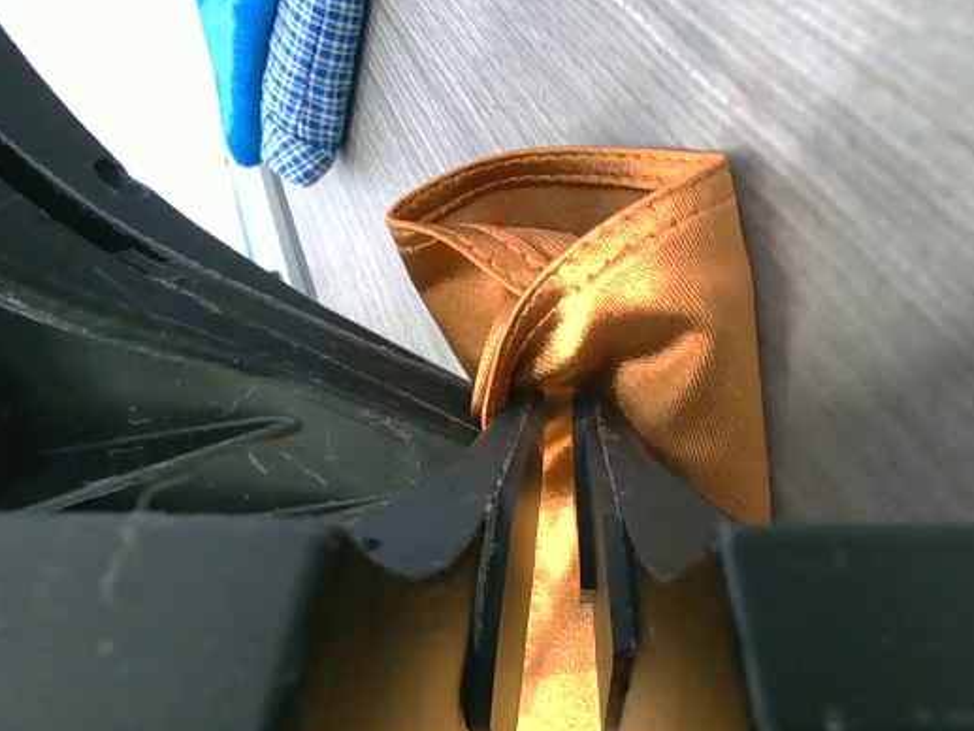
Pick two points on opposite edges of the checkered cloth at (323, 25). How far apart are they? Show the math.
Physical span ~ 3.5 cm
Endpoints: (275, 17), (361, 32)
Apparent span = sqrt((361 - 275)**2 + (32 - 17)**2) = 87 px
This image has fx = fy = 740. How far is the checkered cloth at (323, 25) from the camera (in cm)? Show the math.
Distance = focal length * physical span / apparent span = 740 * 3.5 / 87 = 29.8 cm
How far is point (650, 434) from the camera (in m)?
0.12
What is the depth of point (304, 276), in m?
0.40
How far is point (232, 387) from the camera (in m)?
0.12
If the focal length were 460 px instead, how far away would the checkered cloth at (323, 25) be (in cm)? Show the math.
Distance = focal length * physical span / apparent span = 460 * 3.5 / 87 = 18.5 cm
